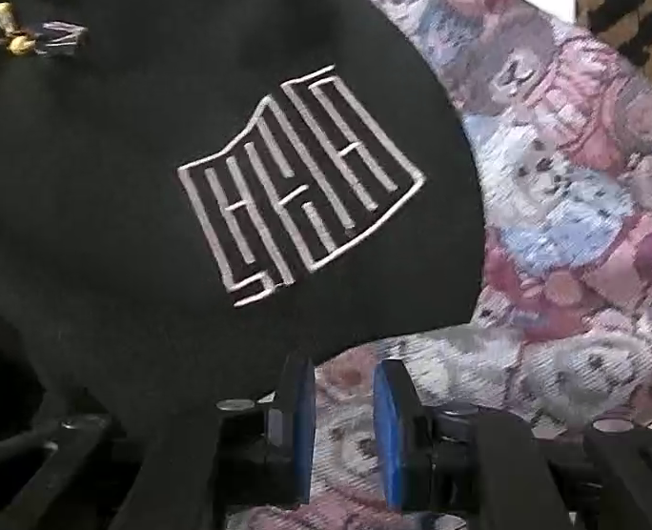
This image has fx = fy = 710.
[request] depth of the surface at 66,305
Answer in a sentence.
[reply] Looking through the camera, the surface at 66,305 is about 0.260 metres away.
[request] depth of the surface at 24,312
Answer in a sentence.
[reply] Looking through the camera, the surface at 24,312 is about 0.252 metres away.
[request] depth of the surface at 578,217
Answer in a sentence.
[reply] Looking through the camera, the surface at 578,217 is about 0.219 metres away.
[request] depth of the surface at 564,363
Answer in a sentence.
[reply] Looking through the camera, the surface at 564,363 is about 0.202 metres away.
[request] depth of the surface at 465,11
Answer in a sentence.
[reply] Looking through the camera, the surface at 465,11 is about 0.256 metres away.
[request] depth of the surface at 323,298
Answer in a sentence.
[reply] Looking through the camera, the surface at 323,298 is about 0.257 metres away.
